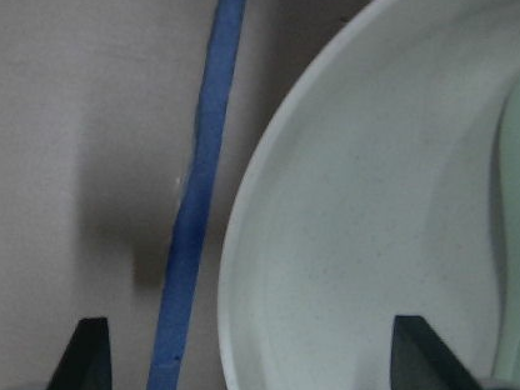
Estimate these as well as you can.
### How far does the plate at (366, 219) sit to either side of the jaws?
My estimate is 1.5 inches right.

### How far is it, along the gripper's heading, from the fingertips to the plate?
Approximately 1.3 inches.

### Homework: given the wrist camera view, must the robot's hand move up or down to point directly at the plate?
It has to go up to point at the plate.

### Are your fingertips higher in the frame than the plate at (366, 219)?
No.

